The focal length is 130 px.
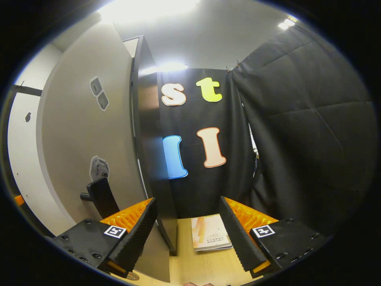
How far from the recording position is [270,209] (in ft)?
1.961

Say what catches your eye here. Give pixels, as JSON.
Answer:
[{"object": "black handle", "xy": [103, 196]}, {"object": "wooden table", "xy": [203, 266]}]

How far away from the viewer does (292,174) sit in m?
0.478

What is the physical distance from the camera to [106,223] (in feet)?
0.199

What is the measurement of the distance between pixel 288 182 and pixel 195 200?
61.8 cm

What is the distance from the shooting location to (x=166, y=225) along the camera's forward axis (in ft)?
1.125

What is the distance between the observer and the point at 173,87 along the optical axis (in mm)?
860

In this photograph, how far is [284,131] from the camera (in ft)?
1.686

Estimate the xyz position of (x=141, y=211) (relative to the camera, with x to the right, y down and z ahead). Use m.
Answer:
(-0.049, 0.078, 0.101)

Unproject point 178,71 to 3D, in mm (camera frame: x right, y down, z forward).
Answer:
(-96, -681, 896)

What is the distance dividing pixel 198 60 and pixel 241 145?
97.4 centimetres

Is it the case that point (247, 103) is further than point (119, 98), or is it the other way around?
point (247, 103)

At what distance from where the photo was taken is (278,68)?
43.5cm

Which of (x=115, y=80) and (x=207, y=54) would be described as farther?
(x=207, y=54)

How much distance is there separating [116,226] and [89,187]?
0.156 feet

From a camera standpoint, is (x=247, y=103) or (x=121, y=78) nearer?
(x=121, y=78)

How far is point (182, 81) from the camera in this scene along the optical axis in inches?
35.01

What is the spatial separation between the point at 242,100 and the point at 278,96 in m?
0.401
